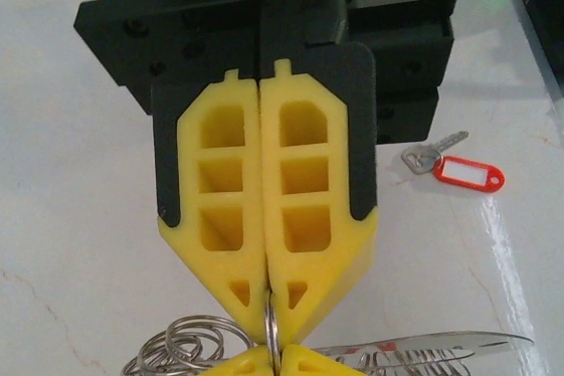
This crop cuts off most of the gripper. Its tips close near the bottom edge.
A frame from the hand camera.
Is it a move to the right to line the TCP up with the red-tagged key at pixel [457, 171]? True or false? Answer: true
Is the red-tagged key at pixel [457, 171] still farther away than 40 centimeters along the line the tool tip is pointing? True or false? Answer: false
